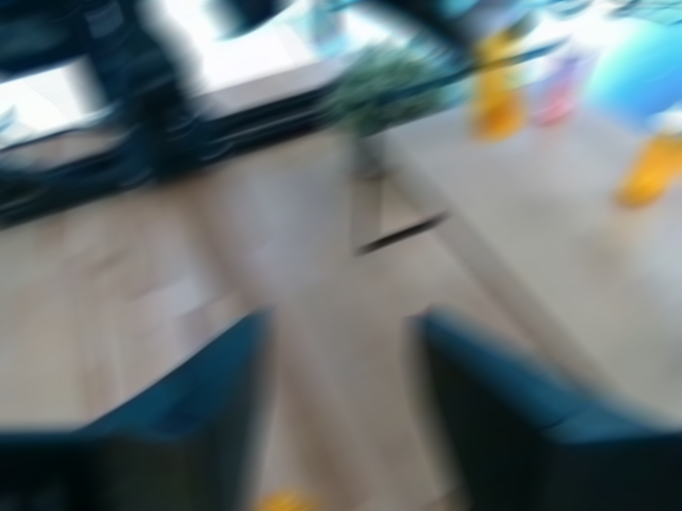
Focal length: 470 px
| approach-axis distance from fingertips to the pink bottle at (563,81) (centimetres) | 30.8 |
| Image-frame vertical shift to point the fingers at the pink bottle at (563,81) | up |
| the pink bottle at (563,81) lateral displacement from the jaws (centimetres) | right 20.0 |
